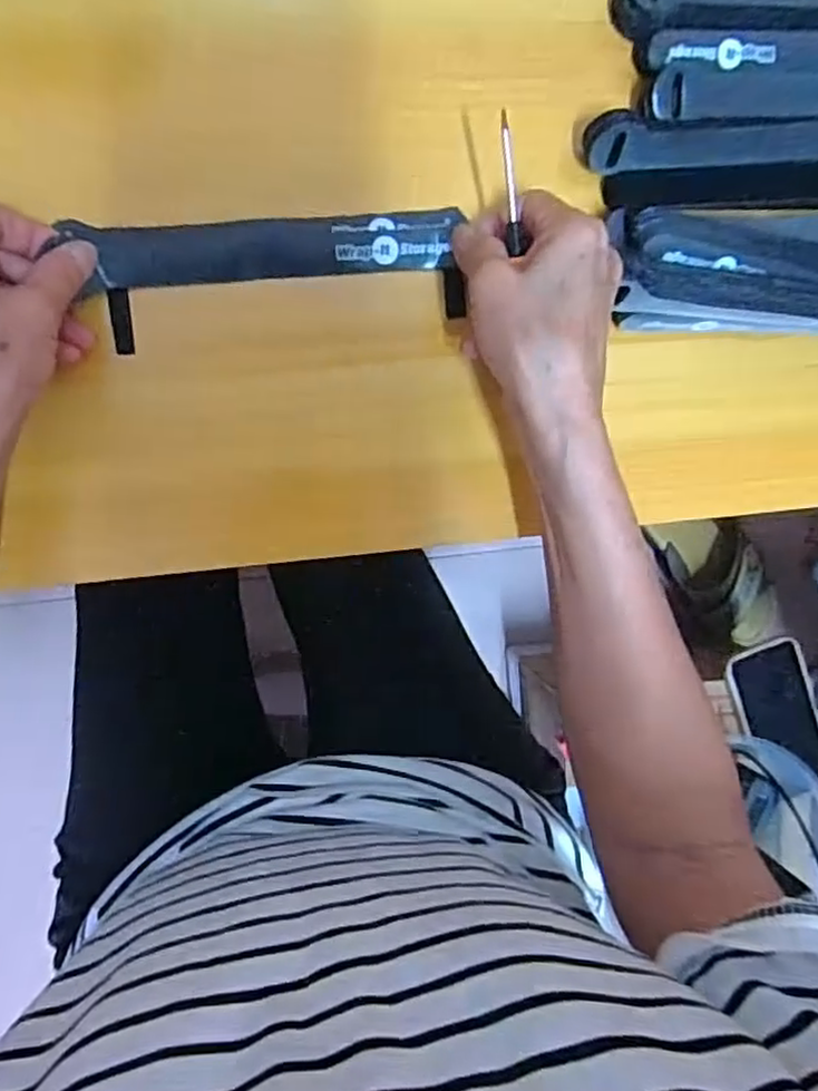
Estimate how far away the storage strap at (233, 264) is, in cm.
35.3
